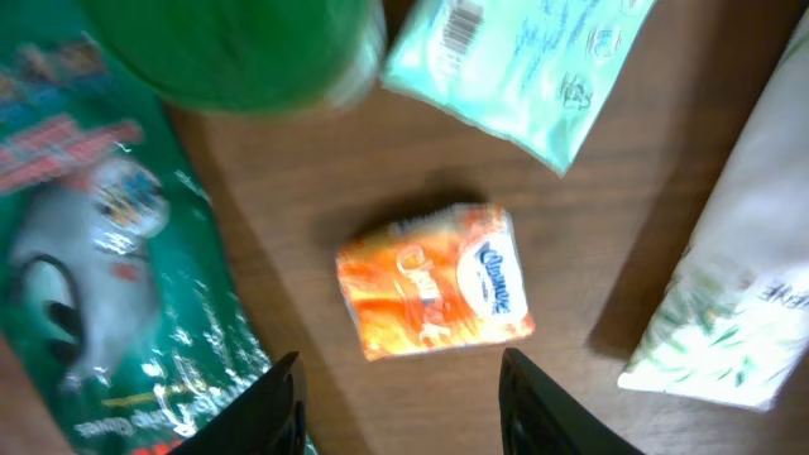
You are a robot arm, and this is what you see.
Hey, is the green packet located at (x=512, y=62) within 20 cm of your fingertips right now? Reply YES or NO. YES.
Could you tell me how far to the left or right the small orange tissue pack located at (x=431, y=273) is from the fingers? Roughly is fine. Right: 1 cm.
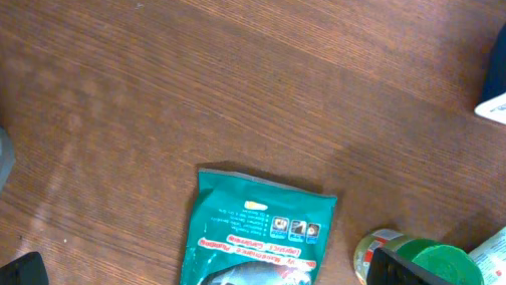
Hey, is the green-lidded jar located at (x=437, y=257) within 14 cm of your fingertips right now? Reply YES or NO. NO.
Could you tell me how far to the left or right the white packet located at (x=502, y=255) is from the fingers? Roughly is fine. Right: 29 cm.
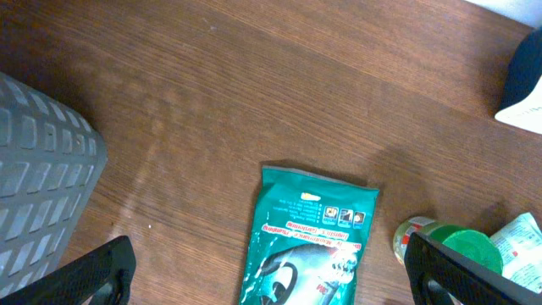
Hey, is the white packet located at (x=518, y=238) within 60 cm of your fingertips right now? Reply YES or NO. YES.
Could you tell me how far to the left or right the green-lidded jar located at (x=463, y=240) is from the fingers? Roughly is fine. Right: 18 cm.
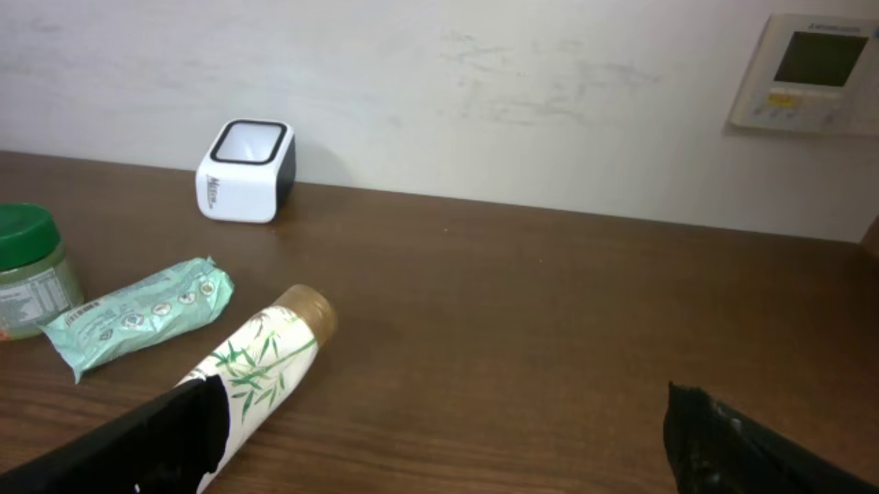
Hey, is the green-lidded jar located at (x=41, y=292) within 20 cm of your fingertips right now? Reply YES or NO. NO.
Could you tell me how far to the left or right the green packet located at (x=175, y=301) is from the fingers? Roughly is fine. Left: 20 cm.
